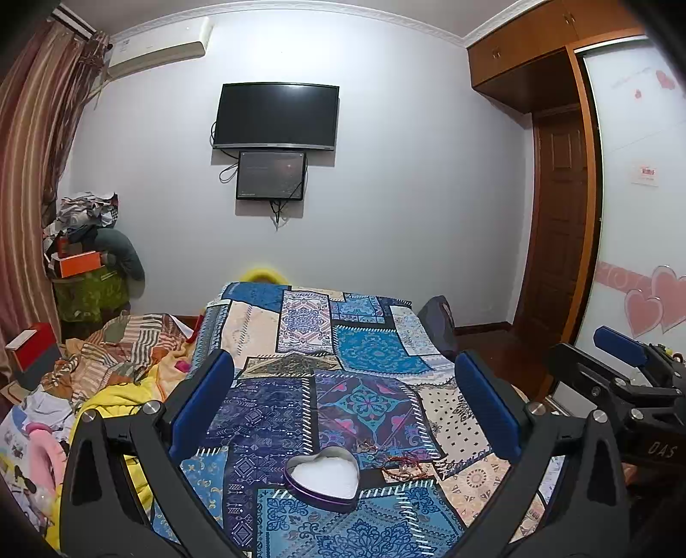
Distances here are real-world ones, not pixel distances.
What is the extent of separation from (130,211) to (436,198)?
6.917ft

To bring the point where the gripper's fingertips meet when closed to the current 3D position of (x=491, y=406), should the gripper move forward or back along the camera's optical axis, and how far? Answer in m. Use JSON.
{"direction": "back", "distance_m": 0.055}

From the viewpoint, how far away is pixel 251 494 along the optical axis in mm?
236

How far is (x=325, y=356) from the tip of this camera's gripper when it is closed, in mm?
573

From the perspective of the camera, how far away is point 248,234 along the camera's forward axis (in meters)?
1.53

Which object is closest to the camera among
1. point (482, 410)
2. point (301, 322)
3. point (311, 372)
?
point (482, 410)

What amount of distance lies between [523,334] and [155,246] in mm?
2935

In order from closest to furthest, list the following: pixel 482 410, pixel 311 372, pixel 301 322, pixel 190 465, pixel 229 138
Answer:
pixel 482 410, pixel 190 465, pixel 311 372, pixel 301 322, pixel 229 138

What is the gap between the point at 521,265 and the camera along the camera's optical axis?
1.96 metres

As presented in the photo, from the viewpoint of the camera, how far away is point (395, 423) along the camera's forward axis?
0.41 metres

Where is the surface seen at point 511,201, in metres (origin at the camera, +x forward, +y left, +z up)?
(1.836, -1.410, 0.632)

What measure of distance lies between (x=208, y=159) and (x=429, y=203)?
1475mm

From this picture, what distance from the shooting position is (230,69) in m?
1.20

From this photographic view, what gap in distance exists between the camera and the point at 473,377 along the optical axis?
91 millimetres

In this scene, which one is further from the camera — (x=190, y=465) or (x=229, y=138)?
(x=229, y=138)

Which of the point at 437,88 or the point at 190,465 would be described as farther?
the point at 437,88

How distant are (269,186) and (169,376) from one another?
1.17 metres

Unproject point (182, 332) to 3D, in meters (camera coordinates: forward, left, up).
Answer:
(0.920, 0.668, -0.226)

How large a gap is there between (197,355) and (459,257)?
1811 millimetres

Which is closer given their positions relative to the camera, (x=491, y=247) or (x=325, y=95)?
(x=325, y=95)

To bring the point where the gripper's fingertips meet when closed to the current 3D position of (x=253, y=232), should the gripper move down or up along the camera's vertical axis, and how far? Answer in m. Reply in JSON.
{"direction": "up", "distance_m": 0.304}

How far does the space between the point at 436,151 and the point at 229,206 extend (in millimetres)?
1417

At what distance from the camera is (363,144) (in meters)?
1.51

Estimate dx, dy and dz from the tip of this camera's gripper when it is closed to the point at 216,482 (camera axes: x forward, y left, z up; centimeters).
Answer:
(11.7, 17.6, -24.7)

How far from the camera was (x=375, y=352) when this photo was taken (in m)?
0.78

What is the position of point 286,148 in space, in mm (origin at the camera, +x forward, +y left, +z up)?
(1387, 340, 749)

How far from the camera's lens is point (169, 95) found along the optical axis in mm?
1148
